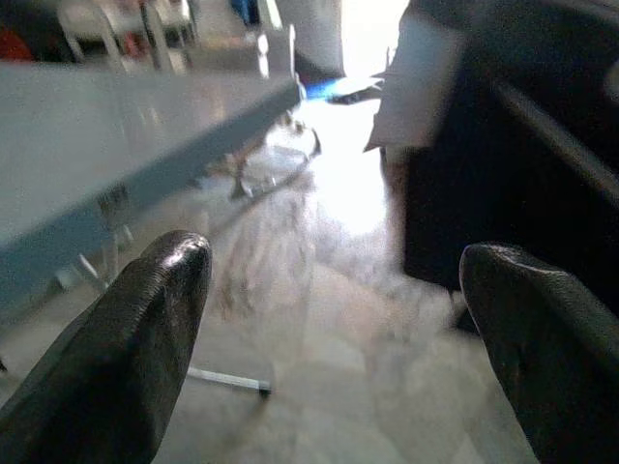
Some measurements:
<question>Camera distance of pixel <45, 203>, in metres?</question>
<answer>0.310 m.</answer>
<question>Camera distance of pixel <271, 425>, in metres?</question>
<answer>0.860 m.</answer>
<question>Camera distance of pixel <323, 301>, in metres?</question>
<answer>1.163 m.</answer>
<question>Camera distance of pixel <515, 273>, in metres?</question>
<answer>0.078 m.</answer>
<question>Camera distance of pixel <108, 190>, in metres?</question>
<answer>0.356 m.</answer>
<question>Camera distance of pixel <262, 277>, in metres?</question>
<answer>1.253 m.</answer>
